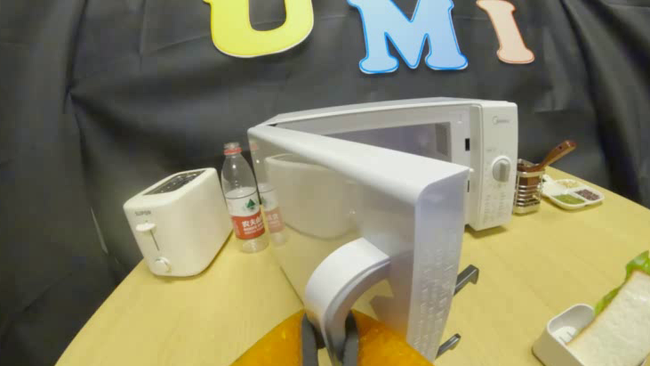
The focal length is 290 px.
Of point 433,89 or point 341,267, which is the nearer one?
point 341,267

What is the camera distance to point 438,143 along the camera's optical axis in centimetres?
47.5

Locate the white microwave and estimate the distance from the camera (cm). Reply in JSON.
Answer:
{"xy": [484, 151], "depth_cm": 41.9}

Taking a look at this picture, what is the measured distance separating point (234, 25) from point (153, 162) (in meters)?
0.515

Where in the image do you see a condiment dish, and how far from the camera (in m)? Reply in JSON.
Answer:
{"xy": [573, 194], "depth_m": 0.521}

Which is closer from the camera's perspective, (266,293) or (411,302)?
(411,302)

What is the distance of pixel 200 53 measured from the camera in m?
0.675

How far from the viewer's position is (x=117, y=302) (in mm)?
382

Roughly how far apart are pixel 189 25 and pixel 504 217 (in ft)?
3.231

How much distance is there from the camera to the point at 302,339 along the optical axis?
0.354 feet

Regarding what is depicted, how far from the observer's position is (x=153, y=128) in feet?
2.326

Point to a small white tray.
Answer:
(559, 352)

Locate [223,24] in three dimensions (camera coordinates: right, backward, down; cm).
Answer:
(-29.5, -66.8, -52.0)

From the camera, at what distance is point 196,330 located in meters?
0.329

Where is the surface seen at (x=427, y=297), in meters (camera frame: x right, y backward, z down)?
(0.048, -0.117, 0.061)

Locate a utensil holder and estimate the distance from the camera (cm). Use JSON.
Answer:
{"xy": [528, 183], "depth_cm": 50.1}

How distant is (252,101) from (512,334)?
2.651ft

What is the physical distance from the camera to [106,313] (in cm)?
34.8

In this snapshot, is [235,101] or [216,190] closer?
[216,190]

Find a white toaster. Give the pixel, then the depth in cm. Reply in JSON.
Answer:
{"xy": [177, 218], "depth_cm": 44.4}

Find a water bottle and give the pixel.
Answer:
(244, 200)

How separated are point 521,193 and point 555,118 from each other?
622 mm

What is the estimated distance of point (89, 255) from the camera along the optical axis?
0.624m
